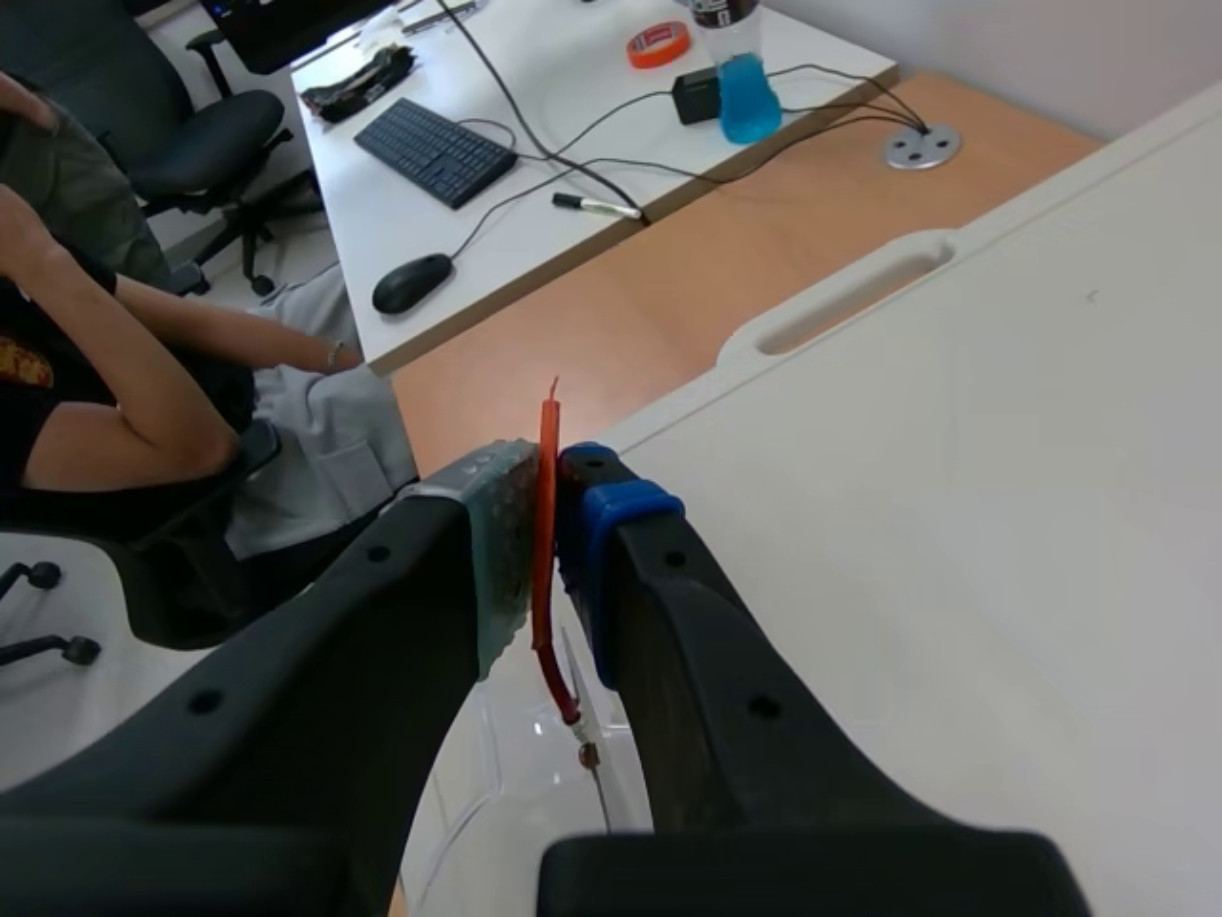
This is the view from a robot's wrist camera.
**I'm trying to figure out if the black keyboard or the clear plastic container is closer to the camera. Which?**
The clear plastic container.

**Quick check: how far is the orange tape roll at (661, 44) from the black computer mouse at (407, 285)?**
20.0 in.

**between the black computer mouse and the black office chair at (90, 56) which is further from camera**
The black office chair.

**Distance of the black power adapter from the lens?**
34.2 in.

